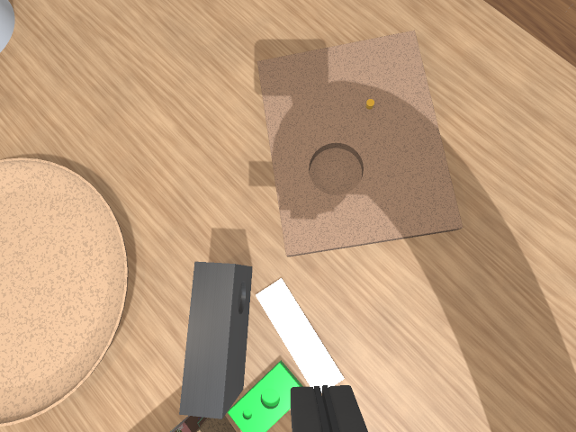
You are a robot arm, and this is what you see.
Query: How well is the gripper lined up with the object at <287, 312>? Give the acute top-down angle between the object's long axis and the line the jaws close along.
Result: 58°
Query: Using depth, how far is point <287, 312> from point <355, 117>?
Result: 8 inches
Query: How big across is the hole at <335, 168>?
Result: 2 inches
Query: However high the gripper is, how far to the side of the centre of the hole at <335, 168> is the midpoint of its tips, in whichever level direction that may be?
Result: 6 inches
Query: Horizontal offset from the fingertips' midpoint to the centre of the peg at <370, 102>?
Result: 8 inches
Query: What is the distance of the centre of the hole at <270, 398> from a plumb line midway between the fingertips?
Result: 3 inches
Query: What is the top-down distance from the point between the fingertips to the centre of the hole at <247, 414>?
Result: 4 inches
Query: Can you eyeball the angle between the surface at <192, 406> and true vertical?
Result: 90°
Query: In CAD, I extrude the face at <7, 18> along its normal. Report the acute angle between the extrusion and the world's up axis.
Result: 84°
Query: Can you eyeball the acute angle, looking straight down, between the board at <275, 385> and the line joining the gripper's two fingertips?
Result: 41°
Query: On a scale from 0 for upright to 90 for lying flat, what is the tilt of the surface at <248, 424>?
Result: 89°
